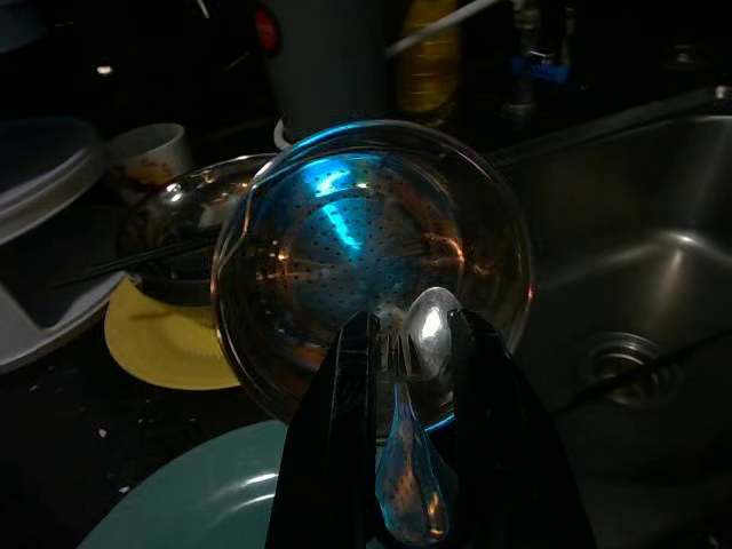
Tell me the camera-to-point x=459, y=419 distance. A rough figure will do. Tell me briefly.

Along the camera's viewing axis, point x=459, y=419 is 3 in out.

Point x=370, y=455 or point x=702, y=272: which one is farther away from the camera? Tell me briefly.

Ranking point x=370, y=455 and point x=702, y=272 by depth, the farther comes out as point x=702, y=272.

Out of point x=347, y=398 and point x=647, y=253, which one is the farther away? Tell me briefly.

As for point x=347, y=398 and point x=647, y=253, the farther away is point x=647, y=253.

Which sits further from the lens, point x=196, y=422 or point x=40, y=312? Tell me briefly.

Ranking point x=40, y=312 and point x=196, y=422 by depth, the farther comes out as point x=40, y=312.

